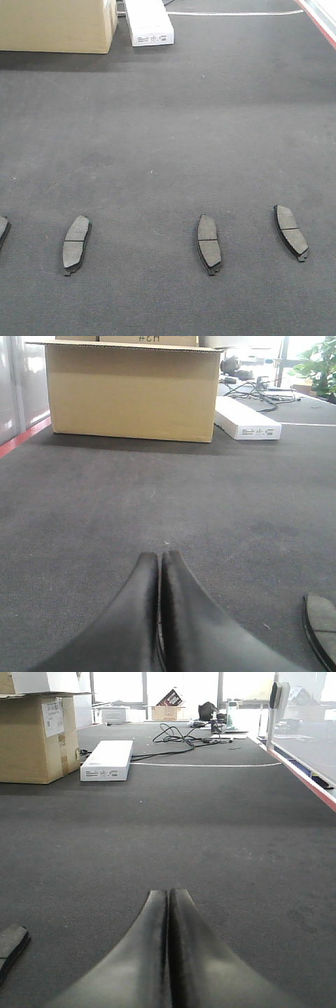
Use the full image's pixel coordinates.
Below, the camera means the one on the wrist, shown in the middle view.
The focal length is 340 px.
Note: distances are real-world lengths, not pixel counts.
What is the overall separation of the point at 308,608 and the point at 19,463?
0.631 m

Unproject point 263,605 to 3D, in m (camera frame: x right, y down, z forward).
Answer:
(0.100, 0.106, 0.374)

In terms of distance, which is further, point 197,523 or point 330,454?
point 330,454

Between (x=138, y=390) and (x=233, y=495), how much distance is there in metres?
0.443

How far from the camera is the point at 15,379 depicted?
98.3cm

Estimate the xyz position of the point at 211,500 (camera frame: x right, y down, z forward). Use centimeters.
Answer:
(7.7, -0.6, 61.0)

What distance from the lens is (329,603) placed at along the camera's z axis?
0.365 m

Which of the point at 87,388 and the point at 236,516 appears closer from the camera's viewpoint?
the point at 236,516

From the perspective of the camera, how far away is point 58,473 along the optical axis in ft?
2.277

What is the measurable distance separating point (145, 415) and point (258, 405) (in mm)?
917

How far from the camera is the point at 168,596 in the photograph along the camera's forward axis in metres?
0.095

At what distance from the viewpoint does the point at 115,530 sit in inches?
19.59

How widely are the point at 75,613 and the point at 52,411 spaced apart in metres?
0.730

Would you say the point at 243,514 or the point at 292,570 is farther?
the point at 243,514

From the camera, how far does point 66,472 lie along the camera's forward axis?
700 millimetres

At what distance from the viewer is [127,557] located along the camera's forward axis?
437 millimetres

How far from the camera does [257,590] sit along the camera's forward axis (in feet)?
1.297
